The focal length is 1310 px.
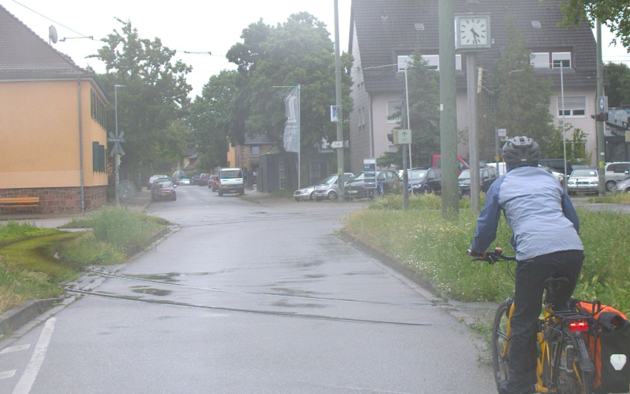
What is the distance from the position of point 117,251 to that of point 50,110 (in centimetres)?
4303

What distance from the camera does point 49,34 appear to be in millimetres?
66055

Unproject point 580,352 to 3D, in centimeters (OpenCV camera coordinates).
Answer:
(132, 76, 652)

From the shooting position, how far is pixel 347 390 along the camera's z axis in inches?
352

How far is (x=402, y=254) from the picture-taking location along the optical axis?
21097mm

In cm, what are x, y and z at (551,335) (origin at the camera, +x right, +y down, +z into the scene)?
(127, 74, 707)

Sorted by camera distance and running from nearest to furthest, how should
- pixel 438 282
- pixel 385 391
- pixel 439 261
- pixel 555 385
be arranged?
pixel 555 385, pixel 385 391, pixel 438 282, pixel 439 261

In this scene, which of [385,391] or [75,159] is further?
[75,159]

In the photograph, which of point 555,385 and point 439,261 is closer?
point 555,385

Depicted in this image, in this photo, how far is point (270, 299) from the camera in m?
15.5

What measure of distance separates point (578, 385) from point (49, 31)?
204 ft

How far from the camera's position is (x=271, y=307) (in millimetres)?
14495

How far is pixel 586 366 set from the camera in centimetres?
679

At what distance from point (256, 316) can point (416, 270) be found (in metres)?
5.26

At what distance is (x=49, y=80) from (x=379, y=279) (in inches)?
1923

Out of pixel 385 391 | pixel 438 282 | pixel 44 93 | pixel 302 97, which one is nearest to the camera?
pixel 385 391

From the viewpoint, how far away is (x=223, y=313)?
1409 centimetres

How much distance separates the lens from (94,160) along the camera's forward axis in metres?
64.7

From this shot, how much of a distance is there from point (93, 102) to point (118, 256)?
1689 inches

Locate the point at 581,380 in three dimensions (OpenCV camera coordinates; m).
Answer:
(1.29, 0.88, 6.36)

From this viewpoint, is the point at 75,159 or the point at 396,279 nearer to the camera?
the point at 396,279

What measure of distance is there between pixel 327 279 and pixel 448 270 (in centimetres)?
259

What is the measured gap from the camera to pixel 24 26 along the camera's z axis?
218ft
